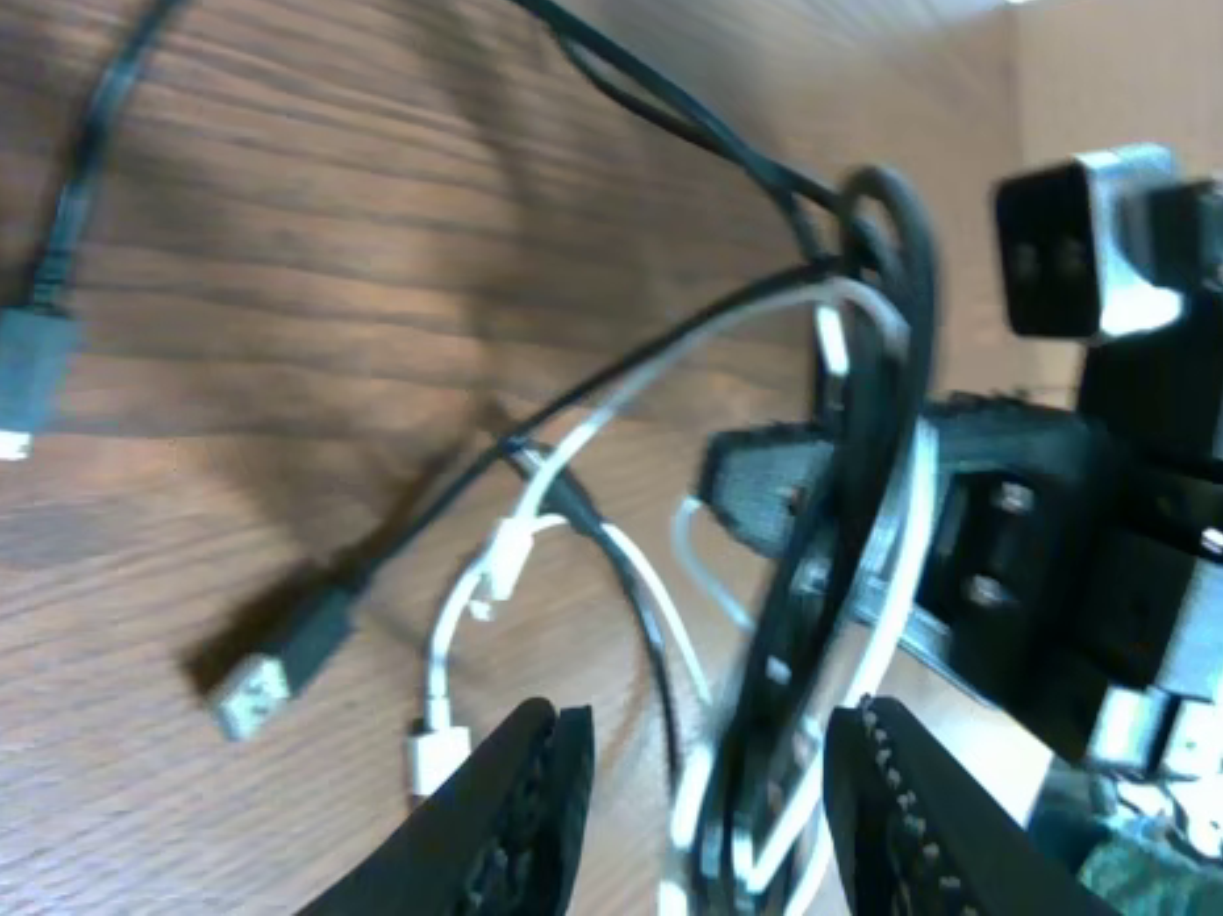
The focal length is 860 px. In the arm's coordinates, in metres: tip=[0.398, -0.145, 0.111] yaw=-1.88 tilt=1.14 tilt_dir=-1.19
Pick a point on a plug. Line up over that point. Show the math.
Plug: pixel (14, 377)
Going straight down, the gripper lands at: (136, 673)
Offset right in the image ≈ -0.026 m
Offset up in the image ≈ 0.049 m
Image right, in the arm's axes = (cos(yaw), sin(yaw)) = (cos(-1.88), sin(-1.88)) = (-0.304, -0.953)
Image up, in the arm's axes = (-sin(yaw), cos(yaw)) = (0.953, -0.304)
Move = offset right × image right + offset up × image up = -0.026 × (-0.304, -0.953) + 0.049 × (0.953, -0.304) = (0.055, 0.010) m
Goal = tip + move = (0.398, -0.145) + (0.055, 0.010) = (0.453, -0.135) m
Length of the move = √(0.055² + 0.010²) = 0.056 m
Lined up before the move (within 0.02 m)? 0.056 ≥ 0.02, so no
